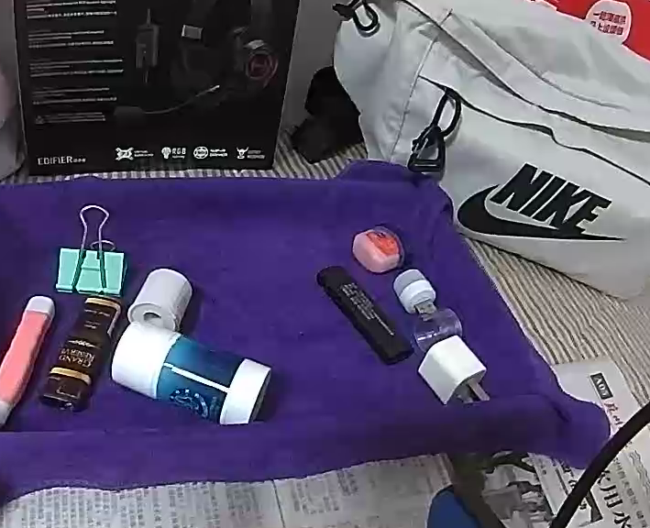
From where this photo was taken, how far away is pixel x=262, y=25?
40.0cm.

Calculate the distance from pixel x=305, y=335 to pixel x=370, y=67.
About 24.0cm, straight-line.

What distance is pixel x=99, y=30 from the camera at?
Estimated at 36.0cm.

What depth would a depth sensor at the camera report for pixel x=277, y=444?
24.8cm from the camera.

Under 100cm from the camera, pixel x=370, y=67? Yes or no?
yes

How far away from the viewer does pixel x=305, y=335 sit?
Roughly 34.1cm from the viewpoint.

